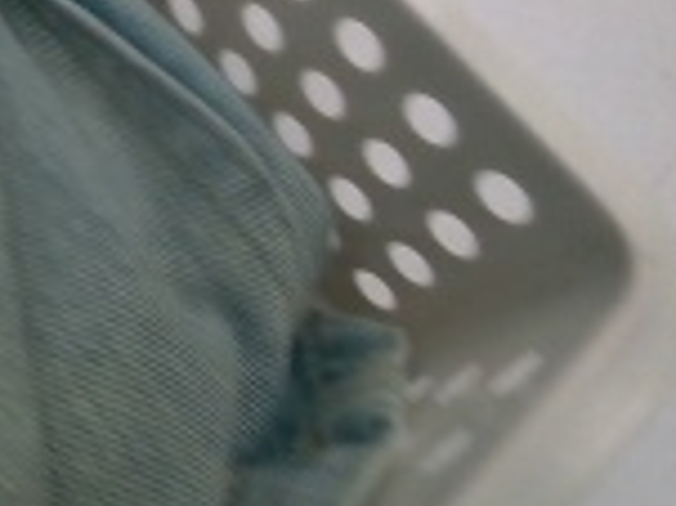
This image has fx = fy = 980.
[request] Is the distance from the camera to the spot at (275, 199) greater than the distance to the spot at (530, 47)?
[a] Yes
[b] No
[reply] [b]
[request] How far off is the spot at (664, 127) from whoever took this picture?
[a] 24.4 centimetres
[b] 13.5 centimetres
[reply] [a]
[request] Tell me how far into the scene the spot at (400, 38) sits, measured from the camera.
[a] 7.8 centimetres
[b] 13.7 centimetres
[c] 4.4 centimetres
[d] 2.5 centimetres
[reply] [b]
